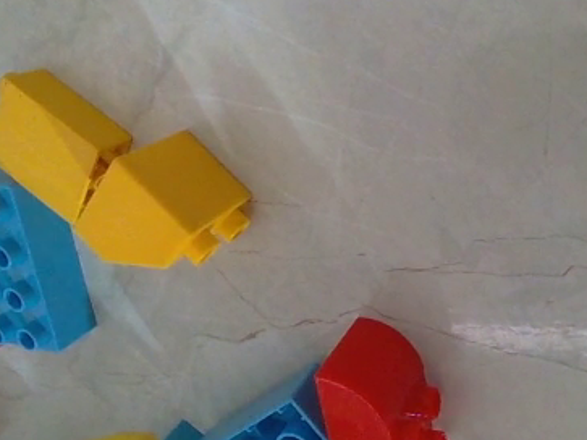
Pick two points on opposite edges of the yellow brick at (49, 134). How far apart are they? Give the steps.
Physical size ≈ 3.4 cm
Opposite edges: (16, 178), (79, 95)
Size in the image = √((79 − 16)² + (178 − 95)²) = 104 px
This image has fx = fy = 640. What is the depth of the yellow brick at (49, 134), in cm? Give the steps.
Depth = focal length × physical size / size in the image = 640 × 3.4 / 104 = 20.9 cm
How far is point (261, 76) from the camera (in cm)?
17.6
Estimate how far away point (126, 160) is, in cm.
16.8
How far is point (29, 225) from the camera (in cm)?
21.0
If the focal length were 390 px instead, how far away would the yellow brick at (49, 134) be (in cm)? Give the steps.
Depth = focal length × physical size / size in the image = 390 × 3.4 / 104 = 12.8 cm
